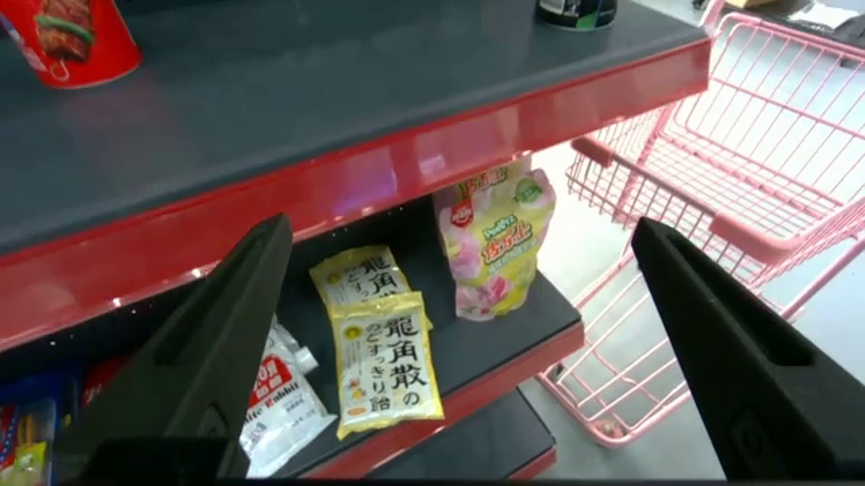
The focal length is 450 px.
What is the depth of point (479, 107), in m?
0.28
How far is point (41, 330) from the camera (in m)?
0.21
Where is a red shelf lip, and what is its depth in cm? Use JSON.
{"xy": [95, 270], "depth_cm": 21.7}
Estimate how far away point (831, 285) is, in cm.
133.6
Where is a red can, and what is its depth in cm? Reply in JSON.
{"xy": [70, 35], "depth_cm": 28.6}
